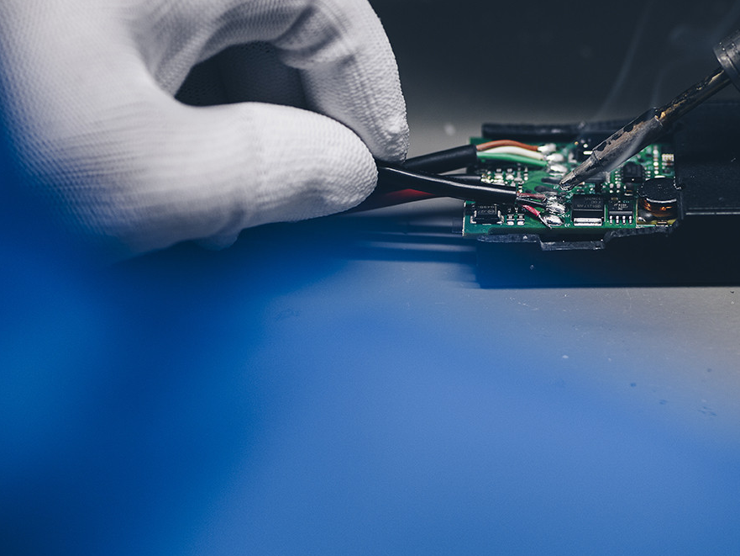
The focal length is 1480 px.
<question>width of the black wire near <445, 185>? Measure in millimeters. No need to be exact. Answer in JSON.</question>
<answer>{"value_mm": 4}</answer>
